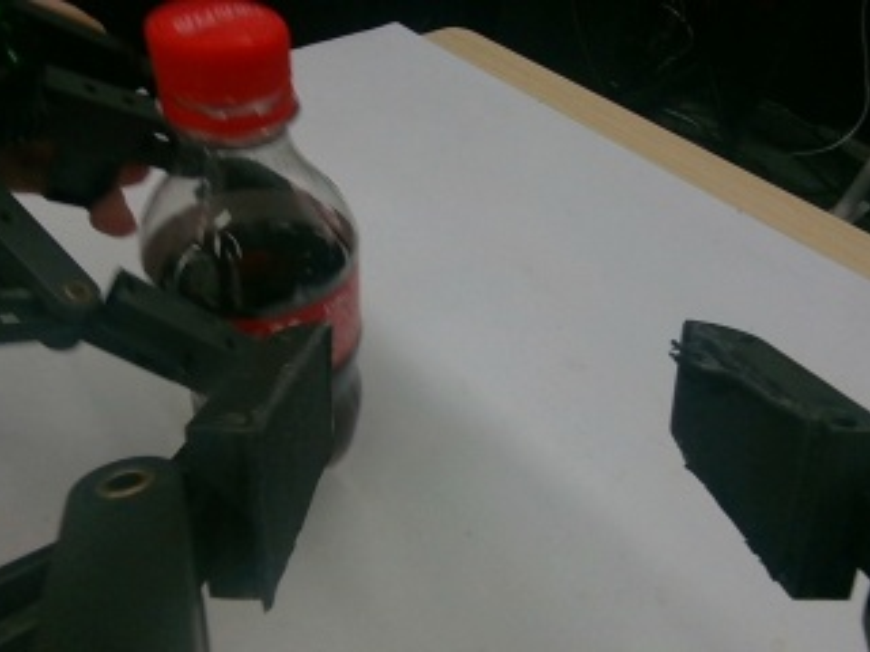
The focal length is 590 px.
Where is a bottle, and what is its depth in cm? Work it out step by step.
Location: (248, 245)
Edge pixels: (142, 229), (354, 229)
Span in the image = 354 - 142 = 212 px
Actual span ≈ 5.6 cm
Distance = focal length * actual span / span in the image = 590 * 5.6 / 212 = 15.6 cm
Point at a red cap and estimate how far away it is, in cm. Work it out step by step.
Location: (216, 39)
Edge pixels: (155, 76), (288, 60)
Span in the image = sqrt((288 - 155)^2 + (76 - 60)^2) = 134 px
Actual span ≈ 2.9 cm
Distance = focal length * actual span / span in the image = 590 * 2.9 / 134 = 12.8 cm
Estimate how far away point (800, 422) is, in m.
0.069
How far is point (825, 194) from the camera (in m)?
1.588
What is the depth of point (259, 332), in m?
0.157
